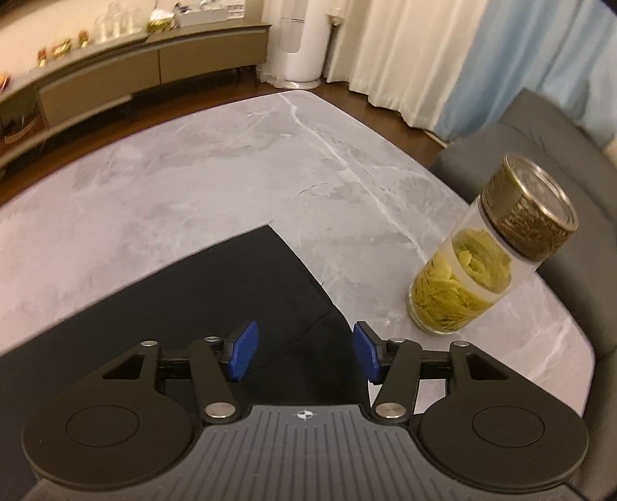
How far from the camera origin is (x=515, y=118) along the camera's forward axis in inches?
32.69

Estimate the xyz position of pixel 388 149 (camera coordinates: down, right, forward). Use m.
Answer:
(-0.156, 0.125, 0.396)

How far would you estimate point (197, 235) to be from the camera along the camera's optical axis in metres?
0.249

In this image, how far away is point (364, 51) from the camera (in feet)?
4.246

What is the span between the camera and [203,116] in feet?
1.218

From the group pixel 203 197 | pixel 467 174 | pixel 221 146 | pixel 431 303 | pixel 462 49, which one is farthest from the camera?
pixel 462 49

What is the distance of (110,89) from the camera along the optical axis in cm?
87.1

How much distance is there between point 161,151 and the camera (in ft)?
1.021

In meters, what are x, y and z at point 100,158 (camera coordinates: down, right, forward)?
(-0.124, -0.268, 0.287)

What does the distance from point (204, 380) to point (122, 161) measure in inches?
13.03

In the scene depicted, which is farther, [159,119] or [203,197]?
[159,119]

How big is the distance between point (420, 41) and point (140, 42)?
4.331ft

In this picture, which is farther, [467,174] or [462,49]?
[462,49]

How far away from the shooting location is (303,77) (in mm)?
1417

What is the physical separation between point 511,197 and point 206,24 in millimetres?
1583

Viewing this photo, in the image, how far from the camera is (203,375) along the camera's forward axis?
7.4 cm

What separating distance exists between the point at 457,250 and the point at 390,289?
3.31 inches
